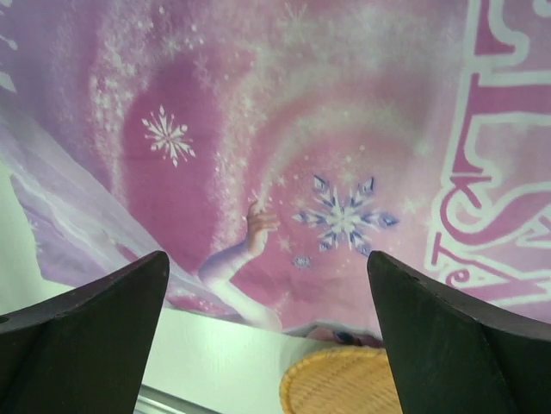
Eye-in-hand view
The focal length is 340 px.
- Which is nearer to us in this shot, the surface at 223,89 or the surface at 371,80?
Options: the surface at 223,89 | the surface at 371,80
- the surface at 371,80
- Is the separation between the surface at 24,380 and the camera under 6 inches?
Options: Yes | No
- Yes
- Estimate depth: the surface at 436,177.
Options: 7 inches | 15 inches
- 7 inches
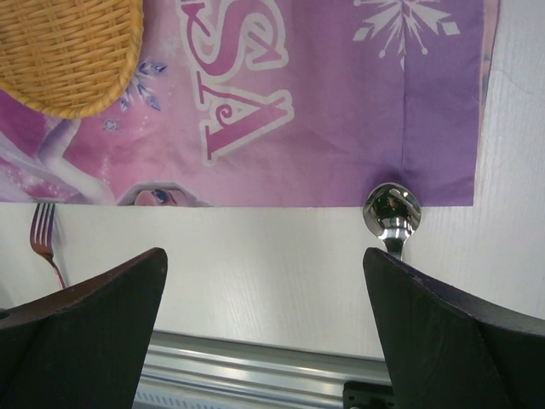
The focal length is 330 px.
- Which is nearer to us in this shot, the surface at 306,259 or the surface at 8,283?
Options: the surface at 306,259 | the surface at 8,283
- the surface at 306,259
- Is the separation between the surface at 331,318 and the camera under 20 inches?
Options: Yes | No
- Yes
- Estimate depth: the surface at 255,79.
Options: 9 inches | 5 inches
- 9 inches
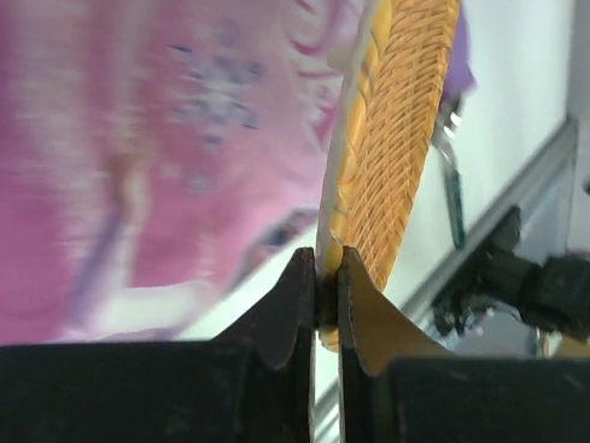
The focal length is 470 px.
- Which is nearer to us in this shot, the surface at 103,94 or the surface at 251,101?
Options: the surface at 103,94 | the surface at 251,101
- the surface at 103,94
- Is the separation between the surface at 221,216 and the camera under 20 inches?
Options: Yes | No
- Yes
- Estimate depth: the surface at 523,207.
Options: 16 inches | 39 inches | 61 inches | 25 inches
- 25 inches
